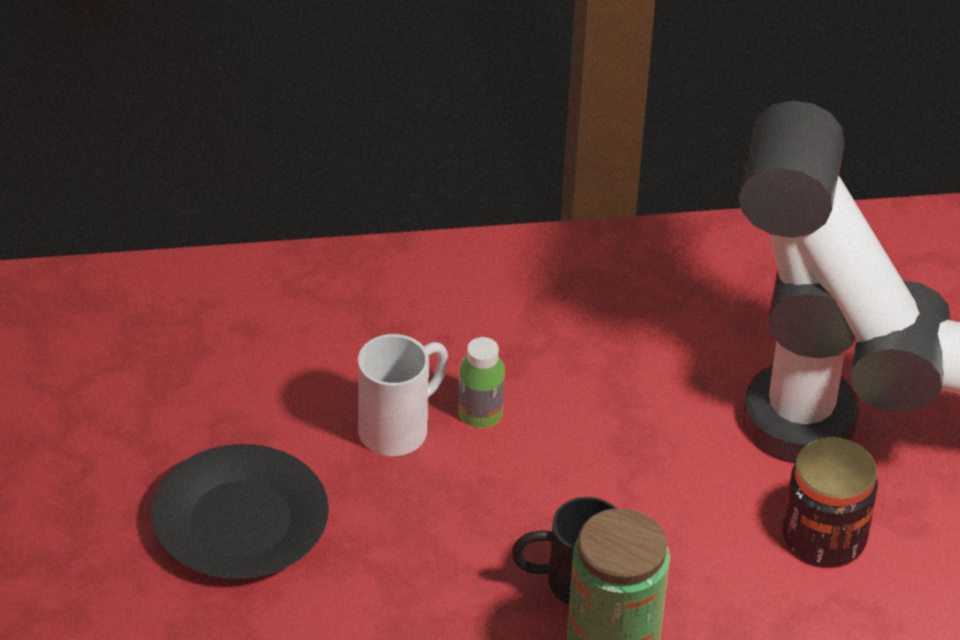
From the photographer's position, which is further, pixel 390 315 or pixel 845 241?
pixel 390 315

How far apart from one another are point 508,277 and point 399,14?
177.0 cm

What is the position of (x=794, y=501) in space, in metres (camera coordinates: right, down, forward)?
(0.299, 0.172, 2.868)

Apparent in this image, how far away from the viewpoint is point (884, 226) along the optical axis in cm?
323.6

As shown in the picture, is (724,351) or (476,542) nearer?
(476,542)

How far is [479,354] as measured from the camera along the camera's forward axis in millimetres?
2960

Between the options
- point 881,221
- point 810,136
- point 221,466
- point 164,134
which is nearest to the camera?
point 810,136

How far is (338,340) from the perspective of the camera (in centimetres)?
309.5

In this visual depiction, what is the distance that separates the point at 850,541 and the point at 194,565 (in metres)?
0.625

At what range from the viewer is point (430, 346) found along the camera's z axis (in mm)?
2969

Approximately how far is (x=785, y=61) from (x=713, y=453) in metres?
1.913

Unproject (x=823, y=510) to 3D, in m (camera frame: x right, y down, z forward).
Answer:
(0.324, 0.179, 2.844)

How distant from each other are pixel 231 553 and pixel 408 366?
26.2 centimetres

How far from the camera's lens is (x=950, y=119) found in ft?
15.525

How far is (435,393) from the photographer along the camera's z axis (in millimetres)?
3048

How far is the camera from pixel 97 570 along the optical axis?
9.434 ft

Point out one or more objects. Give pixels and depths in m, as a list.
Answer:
- bottle [481,384]: 2.970 m
- plate [240,511]: 2.926 m

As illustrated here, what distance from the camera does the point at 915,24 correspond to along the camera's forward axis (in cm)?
489.0
